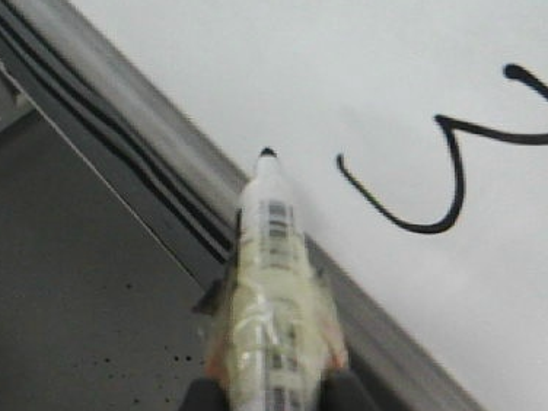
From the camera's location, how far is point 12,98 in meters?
1.10

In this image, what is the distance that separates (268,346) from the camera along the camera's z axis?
0.11 metres

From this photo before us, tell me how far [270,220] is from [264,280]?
19 mm

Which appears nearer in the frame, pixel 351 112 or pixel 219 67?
pixel 351 112

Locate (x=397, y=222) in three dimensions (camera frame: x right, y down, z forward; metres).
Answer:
(0.036, 0.005, 0.211)

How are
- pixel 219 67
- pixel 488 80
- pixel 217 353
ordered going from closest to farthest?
1. pixel 217 353
2. pixel 488 80
3. pixel 219 67

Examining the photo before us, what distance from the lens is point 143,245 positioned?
1.11 metres

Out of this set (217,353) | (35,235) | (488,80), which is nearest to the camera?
(217,353)

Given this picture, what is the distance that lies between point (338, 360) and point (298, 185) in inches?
4.53

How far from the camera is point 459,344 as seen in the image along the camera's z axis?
211 mm

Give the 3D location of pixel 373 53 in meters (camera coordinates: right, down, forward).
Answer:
(0.027, -0.042, 0.198)

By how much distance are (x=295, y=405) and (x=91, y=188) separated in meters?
1.09

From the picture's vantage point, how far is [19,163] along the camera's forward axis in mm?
1164

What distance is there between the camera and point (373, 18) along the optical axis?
7.67 inches

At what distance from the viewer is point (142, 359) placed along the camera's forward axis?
1.05 m

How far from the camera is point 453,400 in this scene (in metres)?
0.22

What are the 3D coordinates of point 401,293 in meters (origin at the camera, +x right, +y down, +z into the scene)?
(0.039, 0.027, 0.219)

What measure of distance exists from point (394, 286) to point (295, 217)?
0.08 meters

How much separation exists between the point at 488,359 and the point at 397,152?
0.07 meters

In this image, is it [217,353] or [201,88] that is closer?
[217,353]

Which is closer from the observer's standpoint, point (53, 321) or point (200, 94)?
point (200, 94)

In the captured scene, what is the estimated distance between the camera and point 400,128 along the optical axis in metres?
0.20
